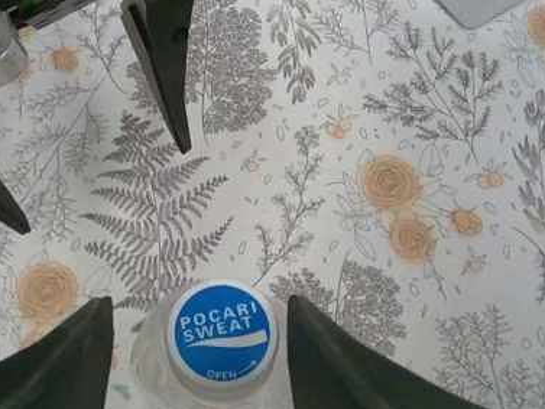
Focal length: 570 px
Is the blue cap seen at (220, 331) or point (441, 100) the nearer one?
the blue cap seen at (220, 331)

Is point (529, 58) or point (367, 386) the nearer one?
point (367, 386)

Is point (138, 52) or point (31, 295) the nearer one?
point (138, 52)

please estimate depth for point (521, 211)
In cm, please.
39.5 centimeters

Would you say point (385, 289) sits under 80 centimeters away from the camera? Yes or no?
yes

